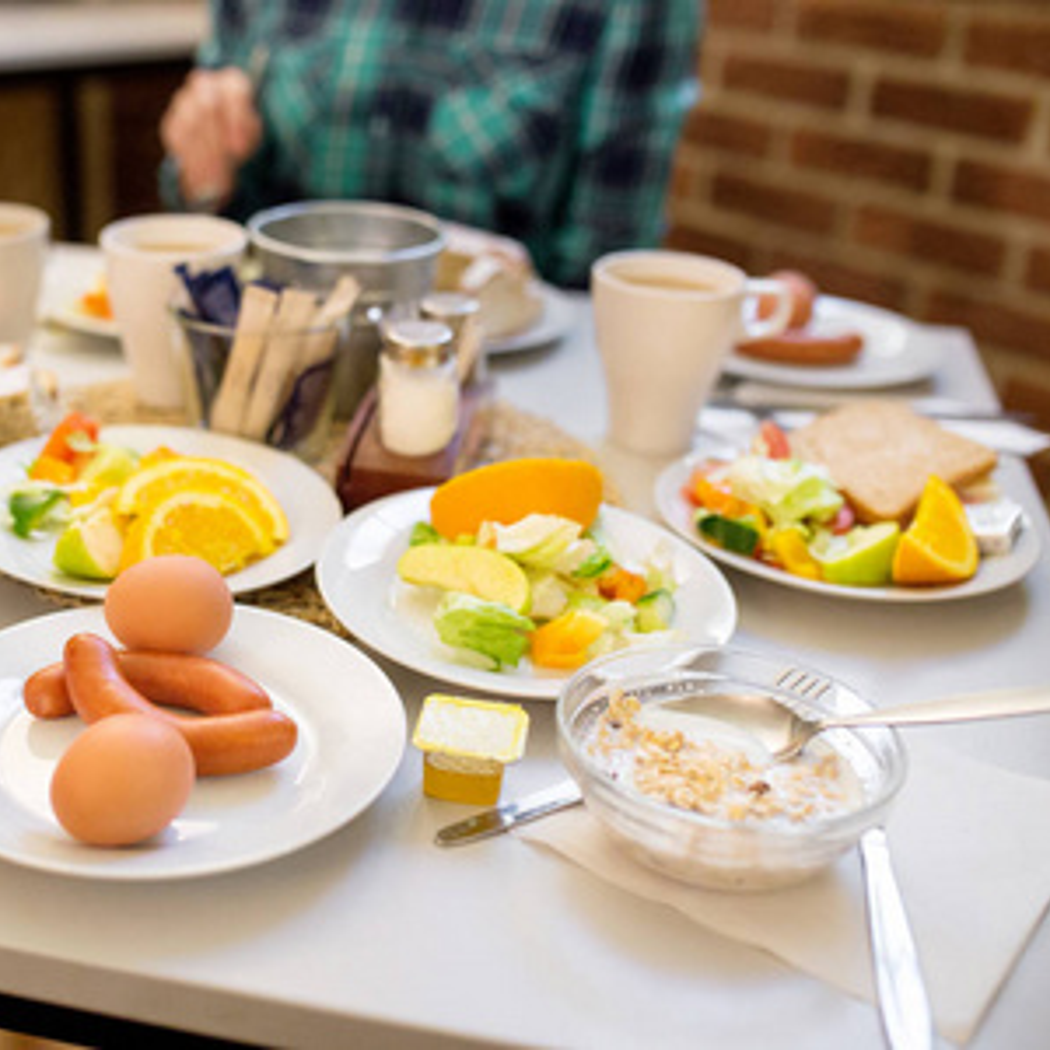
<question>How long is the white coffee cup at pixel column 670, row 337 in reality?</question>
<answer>About 0.111 meters.</answer>
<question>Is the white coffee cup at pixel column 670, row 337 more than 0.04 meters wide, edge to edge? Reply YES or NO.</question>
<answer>YES.</answer>
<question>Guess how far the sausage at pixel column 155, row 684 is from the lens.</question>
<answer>Estimated at 0.843 meters.</answer>
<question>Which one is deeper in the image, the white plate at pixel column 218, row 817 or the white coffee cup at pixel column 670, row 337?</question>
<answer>Probably the white coffee cup.</answer>
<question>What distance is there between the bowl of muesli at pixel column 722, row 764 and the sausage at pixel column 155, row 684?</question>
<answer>Roughly 0.226 meters.</answer>
